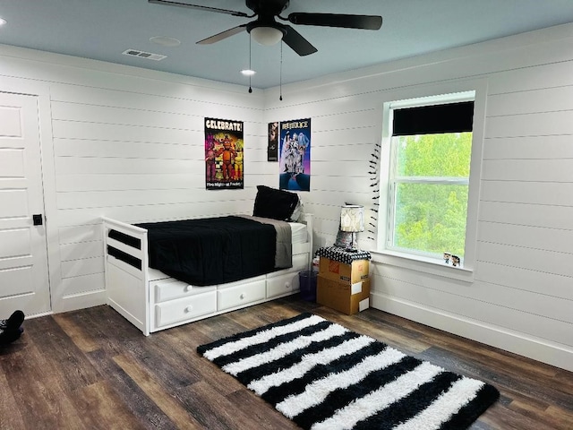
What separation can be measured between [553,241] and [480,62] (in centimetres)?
147

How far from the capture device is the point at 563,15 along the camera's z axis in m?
2.50

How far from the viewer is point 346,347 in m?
3.06

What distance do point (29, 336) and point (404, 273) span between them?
3.31 m

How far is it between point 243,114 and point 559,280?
367 cm

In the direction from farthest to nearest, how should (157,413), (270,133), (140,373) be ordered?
(270,133)
(140,373)
(157,413)

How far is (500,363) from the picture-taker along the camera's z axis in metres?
2.87

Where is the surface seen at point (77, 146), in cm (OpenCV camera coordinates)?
(-199, -65, 371)

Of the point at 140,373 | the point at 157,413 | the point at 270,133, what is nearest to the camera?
the point at 157,413

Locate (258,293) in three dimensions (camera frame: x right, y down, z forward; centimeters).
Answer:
(-29, 81, 402)

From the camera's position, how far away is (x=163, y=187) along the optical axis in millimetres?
4301

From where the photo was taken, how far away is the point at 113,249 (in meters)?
3.76

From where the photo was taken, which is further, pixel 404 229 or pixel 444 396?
pixel 404 229

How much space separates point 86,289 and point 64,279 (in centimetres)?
24

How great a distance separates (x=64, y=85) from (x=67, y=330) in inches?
86.8

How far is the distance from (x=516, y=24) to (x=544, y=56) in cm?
34

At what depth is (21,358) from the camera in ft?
9.34

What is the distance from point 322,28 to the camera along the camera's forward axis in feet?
9.11

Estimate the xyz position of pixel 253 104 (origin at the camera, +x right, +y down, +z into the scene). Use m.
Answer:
(-0.42, -1.41, 4.96)

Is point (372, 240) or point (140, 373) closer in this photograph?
point (140, 373)

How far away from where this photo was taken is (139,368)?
2725 mm

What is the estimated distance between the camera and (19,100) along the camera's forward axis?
3387mm

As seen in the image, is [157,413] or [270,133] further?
[270,133]
